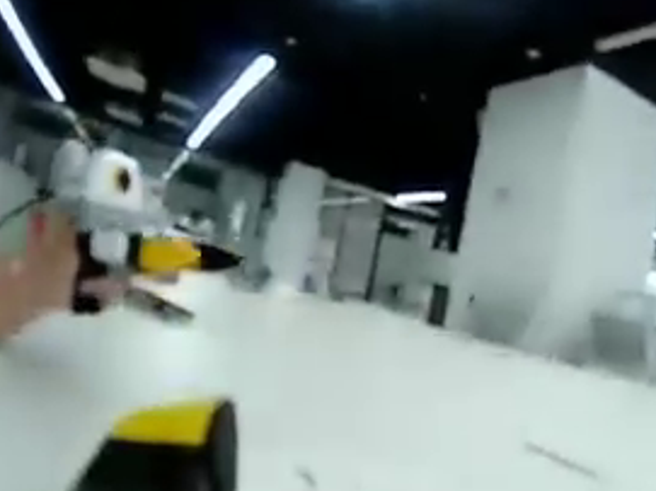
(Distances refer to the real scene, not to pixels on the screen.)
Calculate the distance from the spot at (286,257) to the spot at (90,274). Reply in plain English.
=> In the real scene, the spot at (286,257) and the spot at (90,274) are separated by 5.006 m, point to point.
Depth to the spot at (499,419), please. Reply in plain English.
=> The spot at (499,419) has a depth from the camera of 0.576 m.
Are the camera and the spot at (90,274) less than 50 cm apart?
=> Yes.
